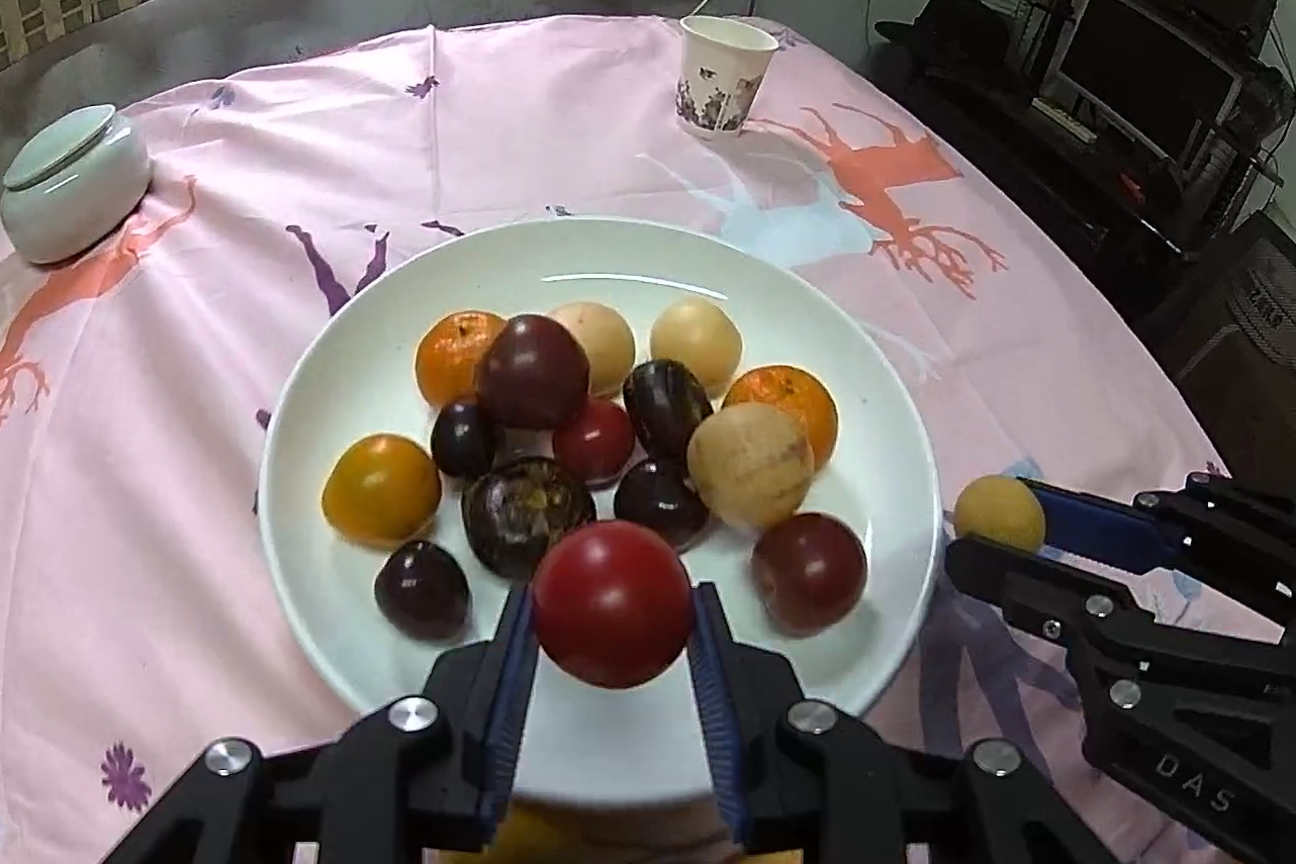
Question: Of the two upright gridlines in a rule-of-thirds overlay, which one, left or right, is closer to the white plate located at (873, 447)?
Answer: Right

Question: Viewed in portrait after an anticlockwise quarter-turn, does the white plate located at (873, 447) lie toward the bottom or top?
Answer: Top

